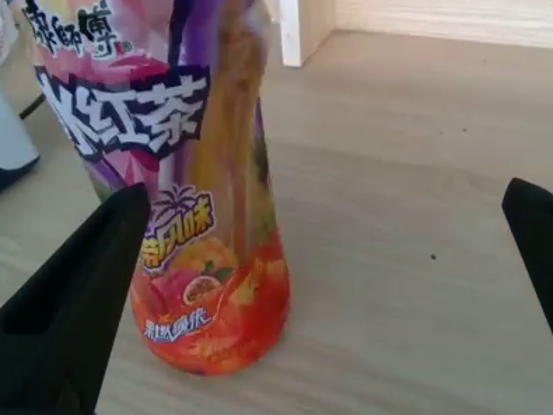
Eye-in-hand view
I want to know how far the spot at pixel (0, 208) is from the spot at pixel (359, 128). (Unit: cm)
24.1
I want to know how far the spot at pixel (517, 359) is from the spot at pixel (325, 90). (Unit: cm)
24.3
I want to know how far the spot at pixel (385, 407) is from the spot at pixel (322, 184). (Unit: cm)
13.6
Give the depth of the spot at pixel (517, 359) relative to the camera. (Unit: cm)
18.2
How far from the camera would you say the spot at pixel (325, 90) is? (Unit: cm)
36.0
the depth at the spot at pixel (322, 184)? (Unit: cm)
27.4
